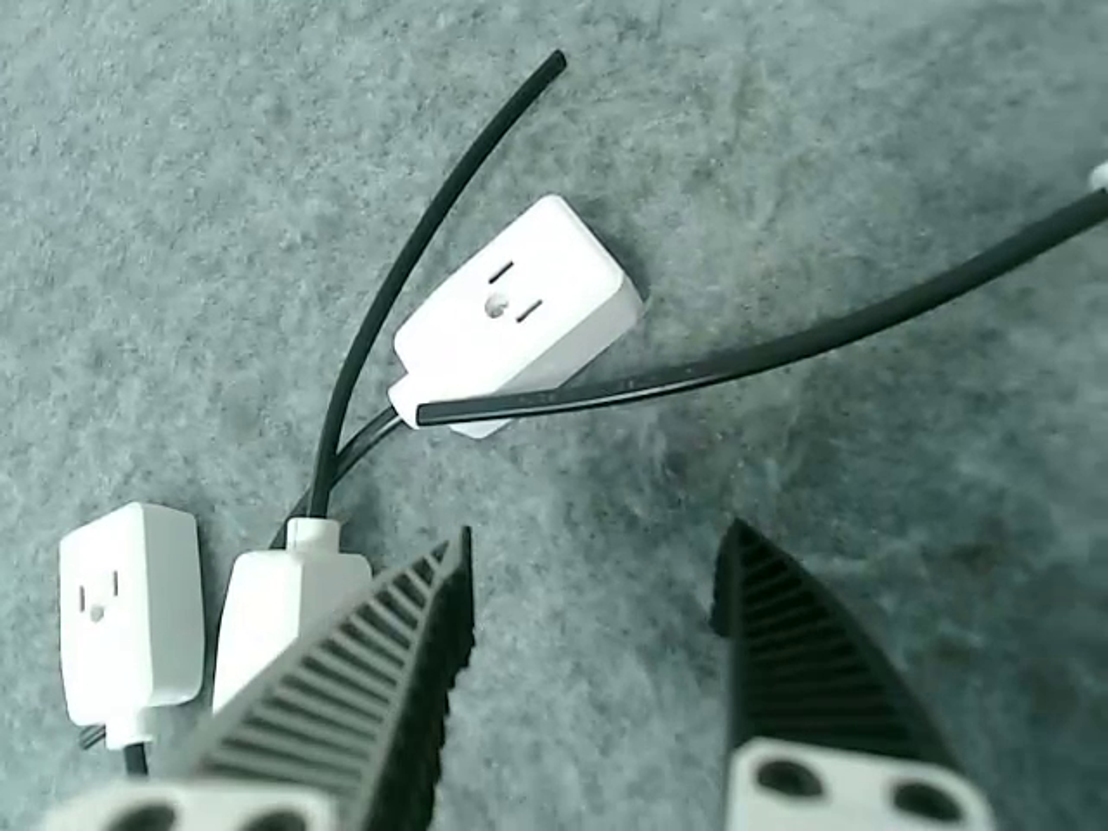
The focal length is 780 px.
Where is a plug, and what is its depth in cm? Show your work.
Position in the image: (541, 302)
Edges: (402, 416), (603, 248)
Span in pixels = √((603 − 402)² + (416 − 248)²) = 262 px
Actual span ≈ 5.5 cm
Depth = focal length × actual span / span in pixels = 780 × 5.5 / 262 = 16.4 cm
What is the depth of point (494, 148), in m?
0.196
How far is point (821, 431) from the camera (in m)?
0.148
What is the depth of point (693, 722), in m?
0.148
